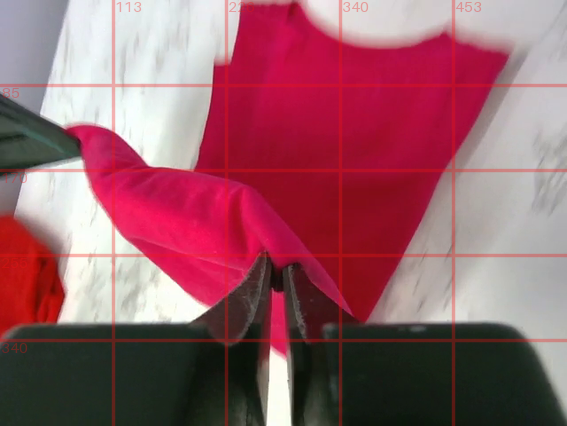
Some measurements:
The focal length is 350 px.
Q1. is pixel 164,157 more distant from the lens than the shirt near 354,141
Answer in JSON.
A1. {"answer": true}

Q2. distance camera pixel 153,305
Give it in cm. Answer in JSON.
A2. {"answer_cm": 41.1}

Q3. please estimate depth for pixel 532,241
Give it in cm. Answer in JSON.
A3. {"answer_cm": 21.1}

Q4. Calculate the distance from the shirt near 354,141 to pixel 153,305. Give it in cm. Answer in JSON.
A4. {"answer_cm": 30.1}

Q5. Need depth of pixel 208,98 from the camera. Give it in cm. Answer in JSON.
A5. {"answer_cm": 38.0}

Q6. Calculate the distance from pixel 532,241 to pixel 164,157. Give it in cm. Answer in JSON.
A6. {"answer_cm": 37.0}

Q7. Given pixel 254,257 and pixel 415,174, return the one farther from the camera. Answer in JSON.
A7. {"answer": "pixel 415,174"}

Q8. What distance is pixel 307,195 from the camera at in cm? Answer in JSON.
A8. {"answer_cm": 29.0}

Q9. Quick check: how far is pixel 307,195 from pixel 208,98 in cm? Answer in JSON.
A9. {"answer_cm": 17.7}

